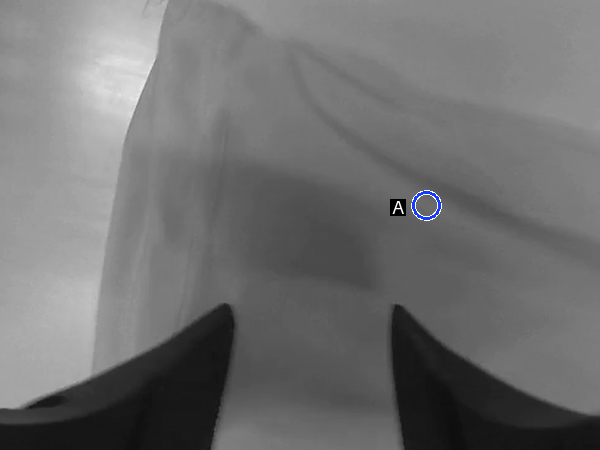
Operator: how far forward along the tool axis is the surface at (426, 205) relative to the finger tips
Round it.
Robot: About 4 cm, forward only.
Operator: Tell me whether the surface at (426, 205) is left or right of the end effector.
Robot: Right.
